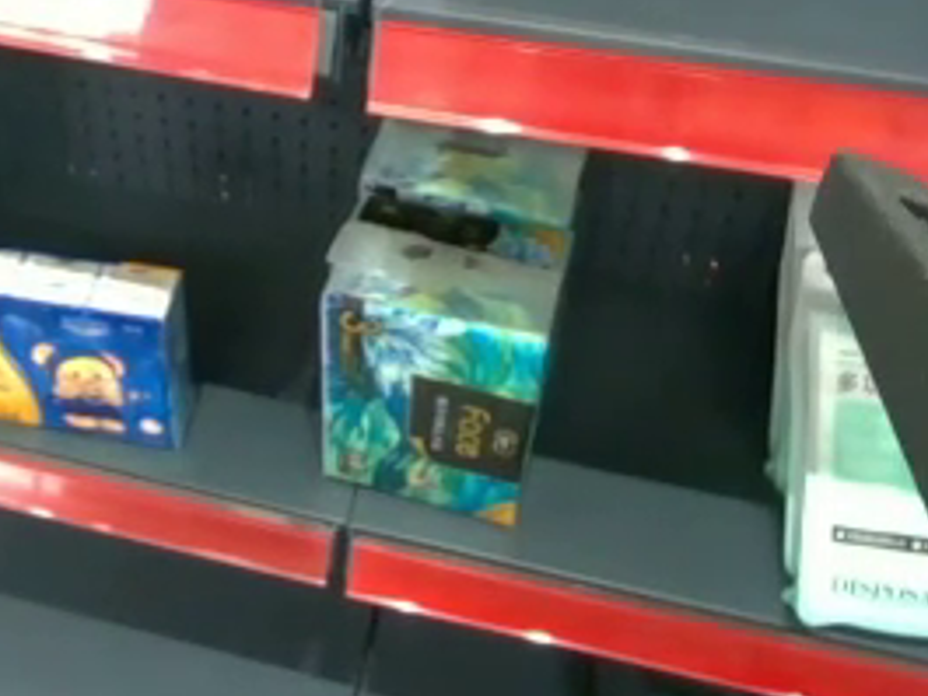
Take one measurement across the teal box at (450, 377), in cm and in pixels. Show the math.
True size: about 12.9 cm
Endpoints: (323, 347), (538, 398)
Size in pixels = sqrt((538 - 323)^2 + (398 - 347)^2) = 221 px
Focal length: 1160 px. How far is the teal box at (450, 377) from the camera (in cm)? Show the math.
Depth = focal length * true size / size in pixels = 1160 * 12.9 / 221 = 67.7 cm
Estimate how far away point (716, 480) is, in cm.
80.0
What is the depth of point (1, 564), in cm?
113.5
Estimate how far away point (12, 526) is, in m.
1.17
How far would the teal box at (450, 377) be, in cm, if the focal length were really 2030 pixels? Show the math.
Depth = focal length * true size / size in pixels = 2030 * 12.9 / 221 = 118.5 cm
